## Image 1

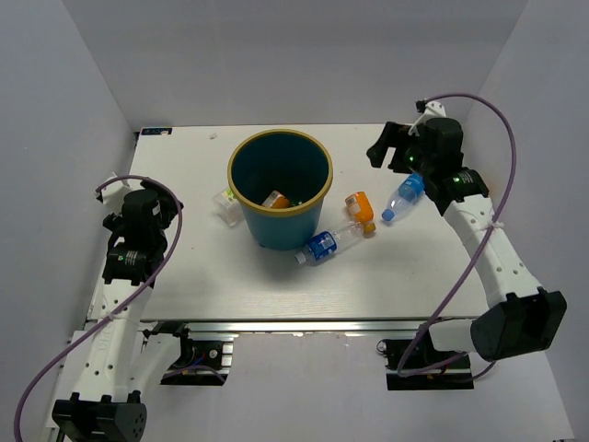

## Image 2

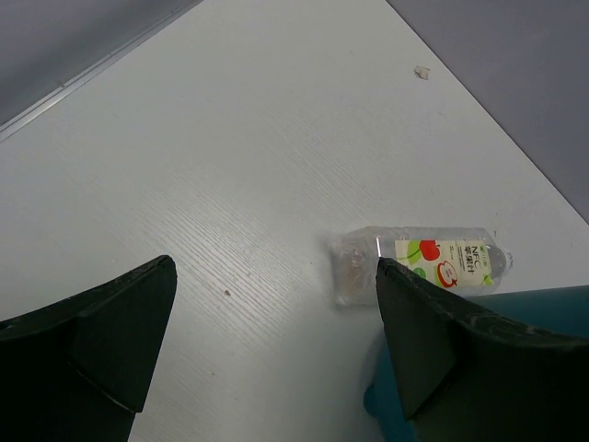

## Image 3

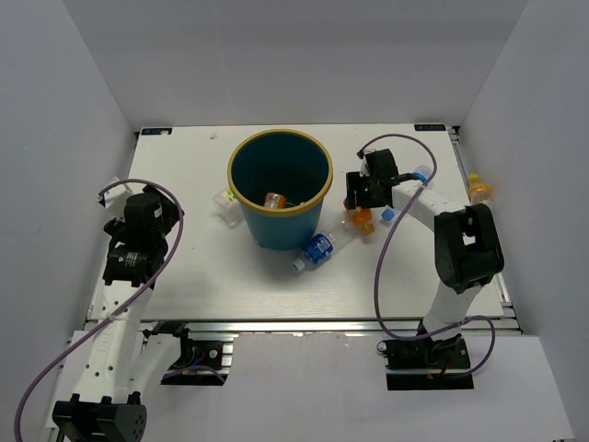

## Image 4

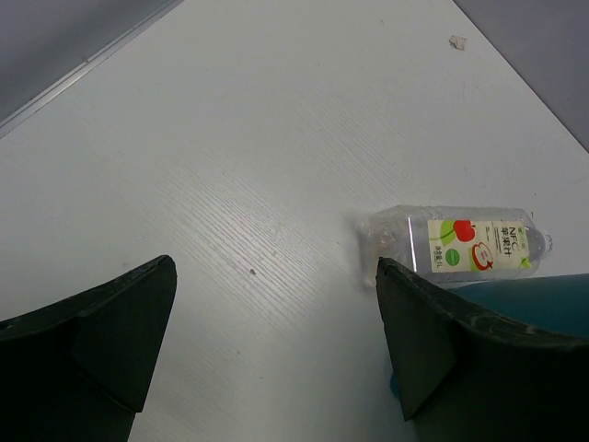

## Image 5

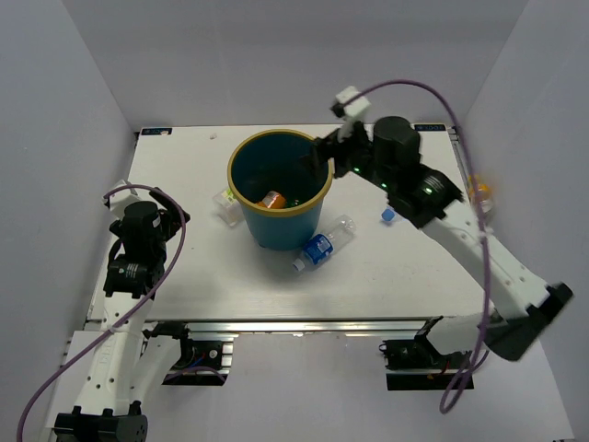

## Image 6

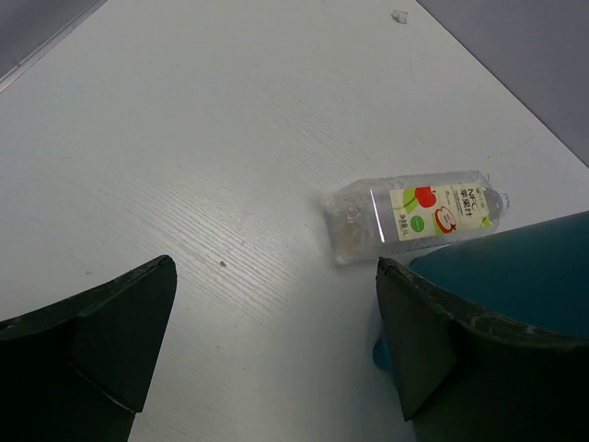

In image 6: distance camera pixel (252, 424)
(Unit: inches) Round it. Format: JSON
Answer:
{"estimate_in": 13}
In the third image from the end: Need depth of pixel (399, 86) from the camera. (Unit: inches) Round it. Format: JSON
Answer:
{"estimate_in": 18}
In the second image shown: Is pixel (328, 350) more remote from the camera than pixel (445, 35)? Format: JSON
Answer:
{"estimate": false}
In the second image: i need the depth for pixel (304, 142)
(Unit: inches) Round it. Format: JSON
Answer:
{"estimate_in": 17}
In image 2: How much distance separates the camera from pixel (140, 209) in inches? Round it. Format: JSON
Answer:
{"estimate_in": 14}
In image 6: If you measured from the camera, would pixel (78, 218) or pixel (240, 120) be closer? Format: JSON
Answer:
{"estimate": "pixel (78, 218)"}
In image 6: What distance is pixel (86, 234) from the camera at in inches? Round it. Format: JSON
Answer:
{"estimate_in": 13}
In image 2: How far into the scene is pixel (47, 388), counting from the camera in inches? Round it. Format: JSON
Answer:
{"estimate_in": 3}
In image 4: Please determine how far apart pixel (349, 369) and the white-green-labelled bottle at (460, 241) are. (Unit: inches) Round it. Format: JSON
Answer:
{"estimate_in": 7}
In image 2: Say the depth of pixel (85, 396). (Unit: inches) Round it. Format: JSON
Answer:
{"estimate_in": 3}
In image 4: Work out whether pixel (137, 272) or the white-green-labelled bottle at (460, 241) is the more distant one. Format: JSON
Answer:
{"estimate": "white-green-labelled bottle at (460, 241)"}
